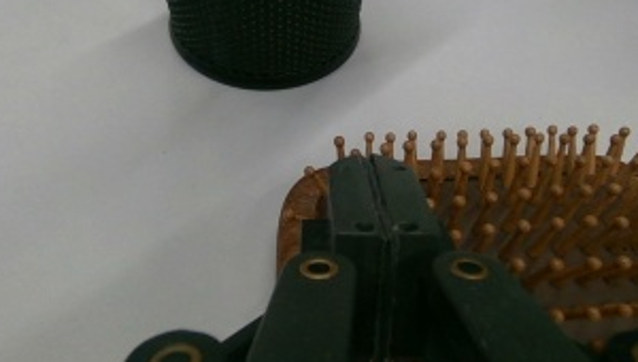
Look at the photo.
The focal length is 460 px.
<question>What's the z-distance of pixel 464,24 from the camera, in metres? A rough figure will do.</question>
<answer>0.22</answer>
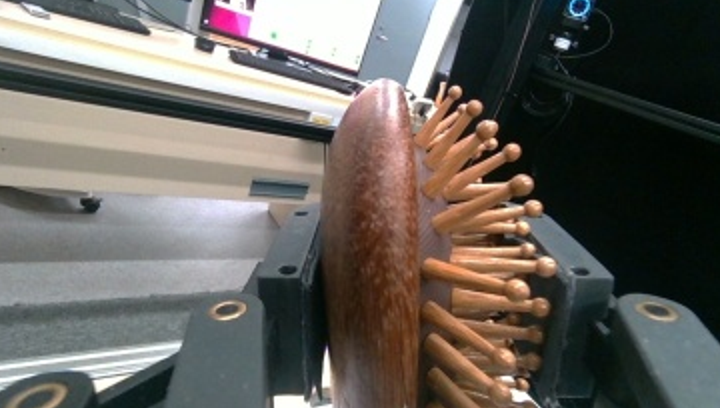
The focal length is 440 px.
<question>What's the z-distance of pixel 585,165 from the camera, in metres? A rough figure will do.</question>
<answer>1.27</answer>
